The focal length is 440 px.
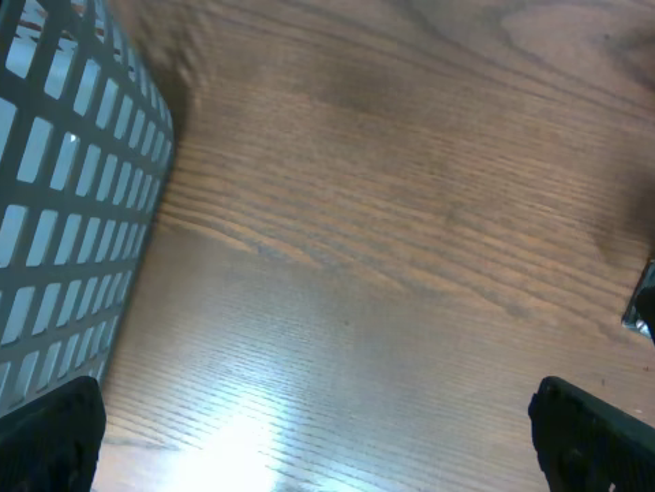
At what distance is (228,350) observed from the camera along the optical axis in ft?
1.238

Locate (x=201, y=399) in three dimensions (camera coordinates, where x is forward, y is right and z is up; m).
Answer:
(0.375, -0.108, -0.132)

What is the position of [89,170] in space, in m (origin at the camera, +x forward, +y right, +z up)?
(0.231, -0.127, 0.040)

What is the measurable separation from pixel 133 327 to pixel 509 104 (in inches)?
14.96

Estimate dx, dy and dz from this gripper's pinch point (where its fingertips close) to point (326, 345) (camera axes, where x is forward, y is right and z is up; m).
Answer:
(0.284, 0.003, -0.050)

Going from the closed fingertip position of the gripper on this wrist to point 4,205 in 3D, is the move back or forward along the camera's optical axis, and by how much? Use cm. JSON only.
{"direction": "forward", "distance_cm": 7.2}

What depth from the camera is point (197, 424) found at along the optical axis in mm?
374

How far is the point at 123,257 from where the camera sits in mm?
321

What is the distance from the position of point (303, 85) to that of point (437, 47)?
122 millimetres

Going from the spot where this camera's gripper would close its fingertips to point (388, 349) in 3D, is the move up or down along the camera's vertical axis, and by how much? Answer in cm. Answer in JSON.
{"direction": "down", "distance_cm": 5.4}

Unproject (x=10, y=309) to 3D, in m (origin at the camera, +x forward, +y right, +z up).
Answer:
(0.191, -0.142, -0.028)

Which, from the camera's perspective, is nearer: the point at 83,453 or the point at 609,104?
the point at 83,453

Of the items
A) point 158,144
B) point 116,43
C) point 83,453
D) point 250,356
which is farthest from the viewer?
point 250,356

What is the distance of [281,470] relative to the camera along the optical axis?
0.374 meters

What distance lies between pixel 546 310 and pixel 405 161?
17.5 centimetres

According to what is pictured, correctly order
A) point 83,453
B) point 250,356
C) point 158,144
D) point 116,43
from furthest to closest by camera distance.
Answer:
1. point 250,356
2. point 158,144
3. point 116,43
4. point 83,453

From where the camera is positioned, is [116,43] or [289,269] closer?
[116,43]

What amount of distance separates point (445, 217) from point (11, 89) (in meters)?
0.317

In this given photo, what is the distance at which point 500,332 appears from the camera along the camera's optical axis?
381 millimetres

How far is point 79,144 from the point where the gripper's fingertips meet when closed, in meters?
0.186

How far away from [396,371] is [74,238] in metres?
0.267

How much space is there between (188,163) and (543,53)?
1.068ft

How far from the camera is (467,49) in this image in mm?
392

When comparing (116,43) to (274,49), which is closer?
(116,43)

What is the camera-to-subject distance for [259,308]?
1.244 feet

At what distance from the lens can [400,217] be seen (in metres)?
0.384

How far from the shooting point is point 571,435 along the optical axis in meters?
0.079
